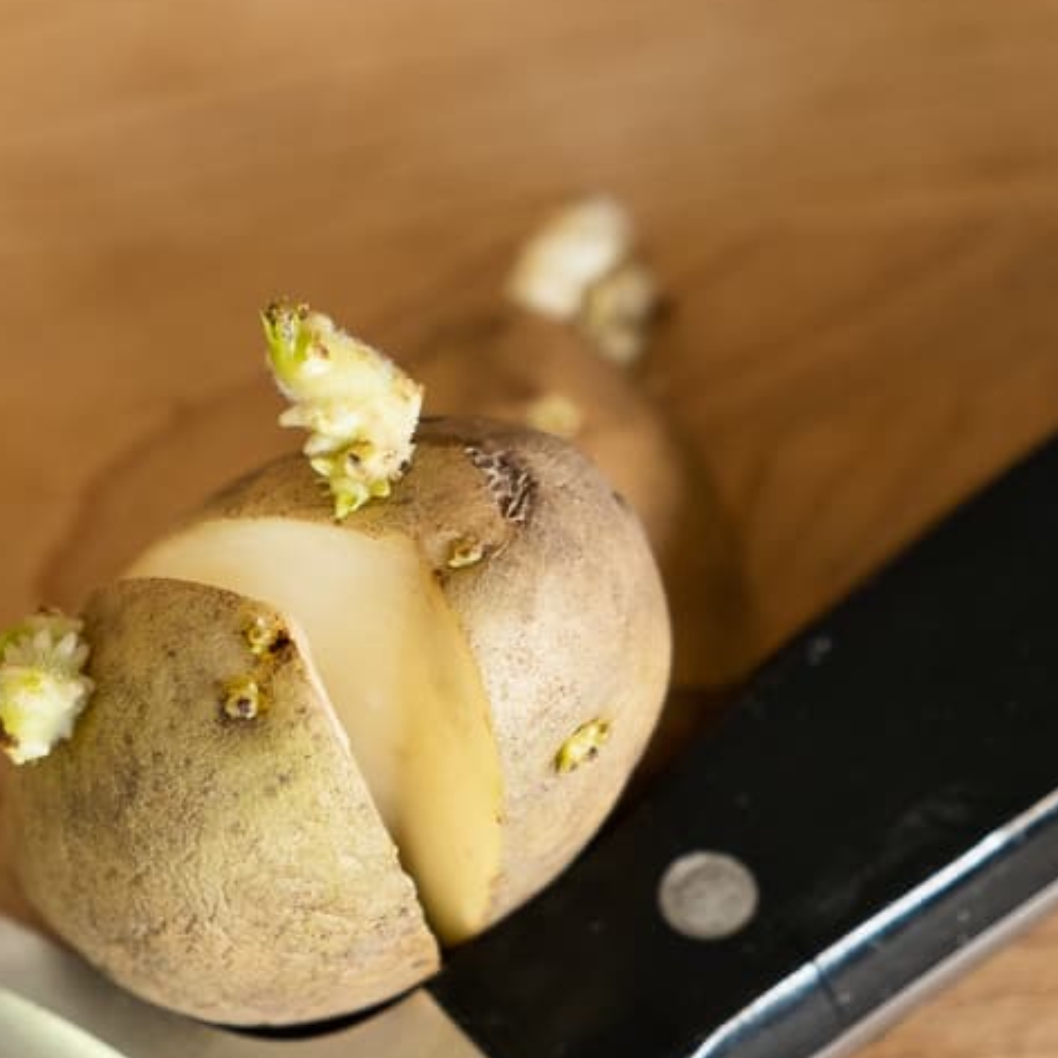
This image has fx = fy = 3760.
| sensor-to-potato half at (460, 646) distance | 0.266 m |
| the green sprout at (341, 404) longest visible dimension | 0.015 m |
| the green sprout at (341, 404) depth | 0.260 m |
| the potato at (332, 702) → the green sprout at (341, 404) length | 0.026 m |
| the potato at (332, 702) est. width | 0.036 m |
